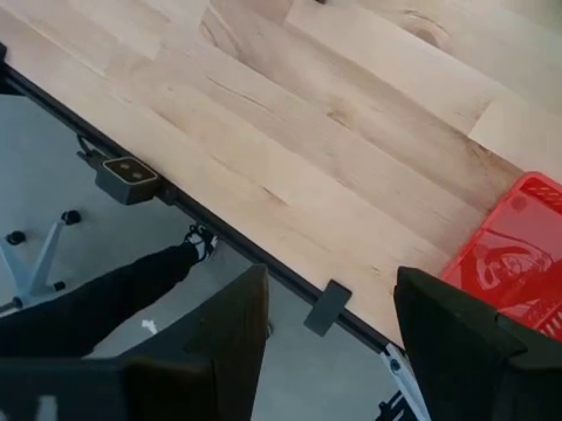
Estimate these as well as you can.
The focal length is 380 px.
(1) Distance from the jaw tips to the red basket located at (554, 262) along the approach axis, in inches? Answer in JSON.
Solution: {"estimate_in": 7.1}
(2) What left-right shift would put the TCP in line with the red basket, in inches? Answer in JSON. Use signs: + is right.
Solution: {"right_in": 7.8}
